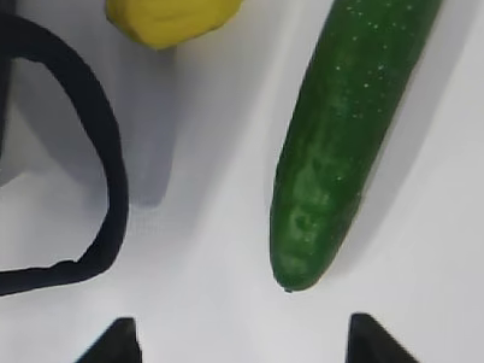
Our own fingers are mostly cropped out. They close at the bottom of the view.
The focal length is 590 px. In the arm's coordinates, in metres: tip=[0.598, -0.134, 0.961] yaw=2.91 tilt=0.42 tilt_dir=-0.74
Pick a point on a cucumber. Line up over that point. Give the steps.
Cucumber: at (387, 6)
Going straight down, the gripper lands at: (368, 206)
Gap right in the image ≈ 0.007 m
Gap up in the image ≈ 0.086 m
Image right, in the arm's axes = (cos(yaw), sin(yaw)) = (cos(2.91), sin(2.91)) = (-0.973, 0.230)
Image up, in the arm's axes = (-sin(yaw), cos(yaw)) = (-0.230, -0.973)
Move = gap right × image right + gap up × image up = 0.007 × (-0.973, 0.230) + 0.086 × (-0.230, -0.973) = (-0.027, -0.082) m
Target = tip + move = (0.598, -0.134) + (-0.027, -0.082) = (0.571, -0.216) m
Distance to move = √((-0.027)² + (-0.082)²) = 0.086 m
Lined up before the move (within 0.02 m)? 0.086 ≥ 0.02, so no
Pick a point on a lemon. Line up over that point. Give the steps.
Lemon: at (164, 6)
Going straight down, the gripper lands at: (368, 206)
Gap right in the image ≈ -0.085 m
Gap up in the image ≈ 0.090 m
Image right, in the arm's axes = (cos(yaw), sin(yaw)) = (cos(2.91), sin(2.91)) = (-0.973, 0.230)
Image up, in the arm's axes = (-sin(yaw), cos(yaw)) = (-0.230, -0.973)
Move = gap right × image right + gap up × image up = -0.085 × (-0.973, 0.230) + 0.090 × (-0.230, -0.973) = (0.062, -0.107) m
Target = tip + move = (0.598, -0.134) + (0.062, -0.107) = (0.660, -0.241) m
Distance to move = √(0.062² + (-0.107)²) = 0.124 m
Lined up before the move (within 0.02 m)? 0.124 ≥ 0.02, so no
